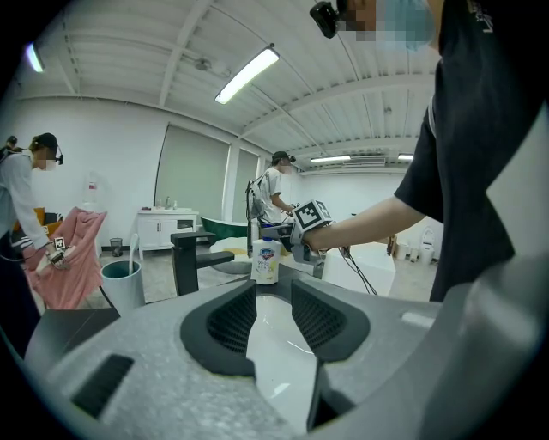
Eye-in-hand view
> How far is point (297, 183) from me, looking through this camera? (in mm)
5154 millimetres
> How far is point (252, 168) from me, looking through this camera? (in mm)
3662 millimetres
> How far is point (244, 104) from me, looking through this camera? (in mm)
1976 millimetres
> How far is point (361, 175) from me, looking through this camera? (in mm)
3909 millimetres
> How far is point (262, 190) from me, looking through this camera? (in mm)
1300 millimetres
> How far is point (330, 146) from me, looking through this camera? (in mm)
3105 millimetres
